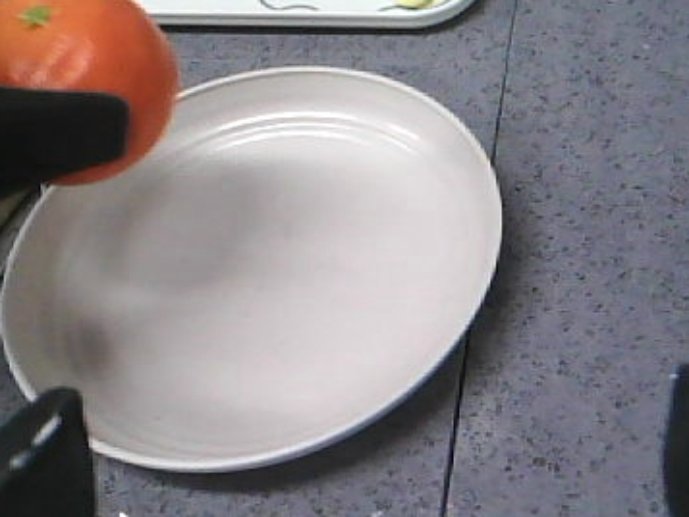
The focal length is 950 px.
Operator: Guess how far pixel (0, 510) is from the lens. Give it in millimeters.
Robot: roughly 91 mm
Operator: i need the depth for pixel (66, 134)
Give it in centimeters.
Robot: roughly 27.6 cm
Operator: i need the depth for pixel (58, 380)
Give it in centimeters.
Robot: roughly 35.7 cm
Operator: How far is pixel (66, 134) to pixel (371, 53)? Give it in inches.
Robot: roughly 9.0 in
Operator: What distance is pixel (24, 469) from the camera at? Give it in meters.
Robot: roughly 0.096 m
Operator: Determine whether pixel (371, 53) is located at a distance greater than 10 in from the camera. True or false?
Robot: true
